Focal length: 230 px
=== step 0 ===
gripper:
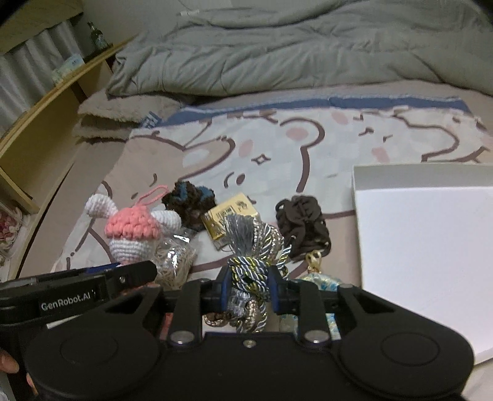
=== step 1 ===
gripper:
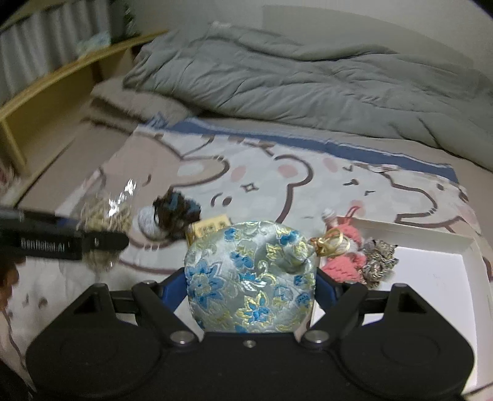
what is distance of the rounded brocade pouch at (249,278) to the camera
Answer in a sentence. The depth is 11 cm.
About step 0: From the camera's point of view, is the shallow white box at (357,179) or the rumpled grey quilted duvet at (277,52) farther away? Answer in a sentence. It's the rumpled grey quilted duvet.
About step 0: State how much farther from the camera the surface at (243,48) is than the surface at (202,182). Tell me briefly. 16 cm more distance.
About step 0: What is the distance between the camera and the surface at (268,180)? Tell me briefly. Maybe 38 cm.
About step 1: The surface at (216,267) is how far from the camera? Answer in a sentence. It's roughly 12 cm from the lens.
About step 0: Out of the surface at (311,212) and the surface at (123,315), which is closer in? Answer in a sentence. The surface at (123,315) is nearer the lens.
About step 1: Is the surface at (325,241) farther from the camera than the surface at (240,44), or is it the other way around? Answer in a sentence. The surface at (240,44) is further.
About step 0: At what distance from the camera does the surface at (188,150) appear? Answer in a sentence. It's roughly 50 cm from the lens.
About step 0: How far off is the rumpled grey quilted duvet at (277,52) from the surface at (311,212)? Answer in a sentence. I'd say 56 cm.
